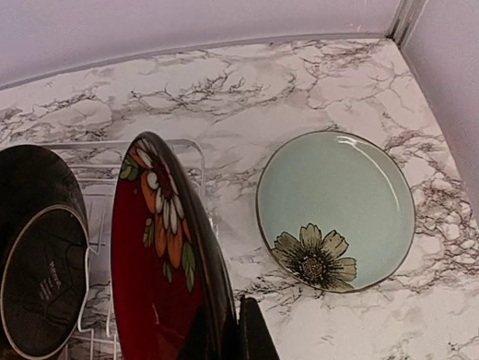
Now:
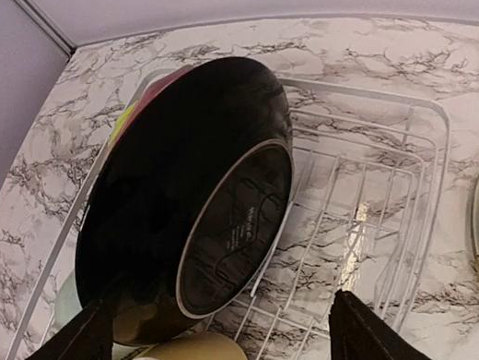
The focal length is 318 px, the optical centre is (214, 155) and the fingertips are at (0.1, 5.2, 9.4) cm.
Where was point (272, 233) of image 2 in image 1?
[81, 276]
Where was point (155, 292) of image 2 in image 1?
out of view
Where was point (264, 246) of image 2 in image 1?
[77, 288]
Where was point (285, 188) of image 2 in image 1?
[81, 238]
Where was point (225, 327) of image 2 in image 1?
out of view
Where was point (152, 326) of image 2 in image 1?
out of view
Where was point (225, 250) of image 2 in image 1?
[44, 301]
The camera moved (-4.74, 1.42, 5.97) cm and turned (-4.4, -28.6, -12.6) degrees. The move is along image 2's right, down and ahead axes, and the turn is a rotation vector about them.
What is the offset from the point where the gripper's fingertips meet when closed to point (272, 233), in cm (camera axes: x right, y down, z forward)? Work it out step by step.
Same point in image 1: (81, 276)
Lens distortion: too large to triangulate
Depth by eye ≈ 25.3 cm
Right of the camera ≈ 4.7 cm
Down from the camera ≈ 6.4 cm
From the fingertips = (right, down, depth) - fingertips = (4.7, 6.4, 25.3) - (0.1, 5.2, 9.4) = (4.6, 1.2, 15.9) cm
Between the fingers? no
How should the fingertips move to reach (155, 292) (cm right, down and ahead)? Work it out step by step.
Same point in image 1: out of view, so can't triangulate
Depth by eye ≈ 15.4 cm
Right of the camera ≈ -3.1 cm
Down from the camera ≈ 7.1 cm
From the fingertips = (right, down, depth) - fingertips = (-3.1, 7.1, 15.4) - (0.1, 5.2, 9.4) = (-3.2, 1.9, 6.0) cm
Between the fingers? no
